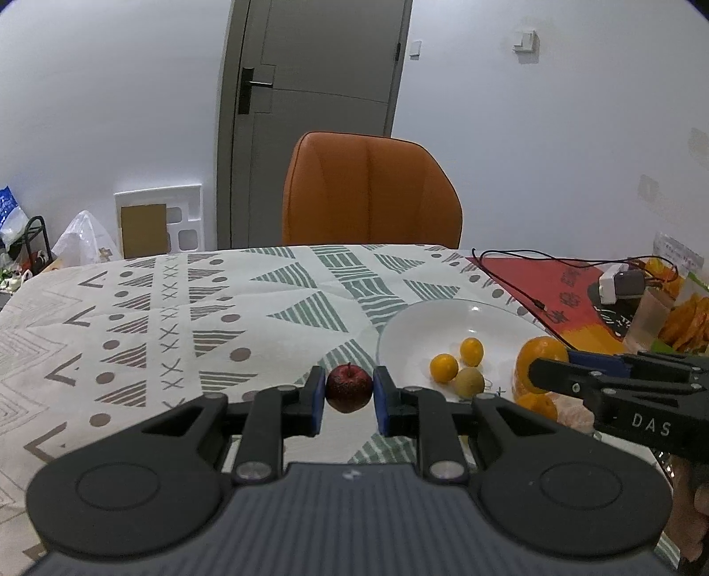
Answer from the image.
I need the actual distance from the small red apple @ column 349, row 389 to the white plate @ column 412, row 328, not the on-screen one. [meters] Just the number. 0.182
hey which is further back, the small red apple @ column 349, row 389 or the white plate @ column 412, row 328 white plate
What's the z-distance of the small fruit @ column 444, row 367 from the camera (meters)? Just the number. 0.266
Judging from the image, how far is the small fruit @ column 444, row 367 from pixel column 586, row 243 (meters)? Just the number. 0.771
